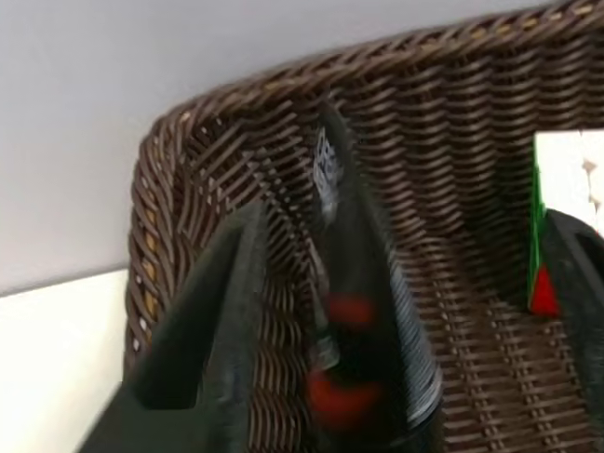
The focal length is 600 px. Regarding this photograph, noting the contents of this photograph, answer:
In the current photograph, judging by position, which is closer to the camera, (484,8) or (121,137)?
(484,8)

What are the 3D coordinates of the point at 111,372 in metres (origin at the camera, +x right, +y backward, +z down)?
(-0.094, -0.305, 0.073)

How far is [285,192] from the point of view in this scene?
0.27 metres

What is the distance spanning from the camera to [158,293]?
19.5cm

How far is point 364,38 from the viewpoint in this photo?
0.24 meters

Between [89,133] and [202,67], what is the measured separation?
0.06m

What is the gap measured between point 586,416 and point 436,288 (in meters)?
0.08

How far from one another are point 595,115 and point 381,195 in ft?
0.33

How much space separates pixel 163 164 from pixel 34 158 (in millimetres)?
81

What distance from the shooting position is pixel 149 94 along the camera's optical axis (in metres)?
0.25

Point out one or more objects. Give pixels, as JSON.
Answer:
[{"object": "black squeeze tube", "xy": [360, 324]}]

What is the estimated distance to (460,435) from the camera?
0.23 metres

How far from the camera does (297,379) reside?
25.4 cm

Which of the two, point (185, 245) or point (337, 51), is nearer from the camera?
point (185, 245)

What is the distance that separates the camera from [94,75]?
24.0 centimetres

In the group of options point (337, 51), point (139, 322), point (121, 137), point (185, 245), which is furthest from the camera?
point (121, 137)

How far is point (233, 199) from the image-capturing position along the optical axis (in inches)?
9.92

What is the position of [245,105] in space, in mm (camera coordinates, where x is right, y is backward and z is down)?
(-21, -234, -46)
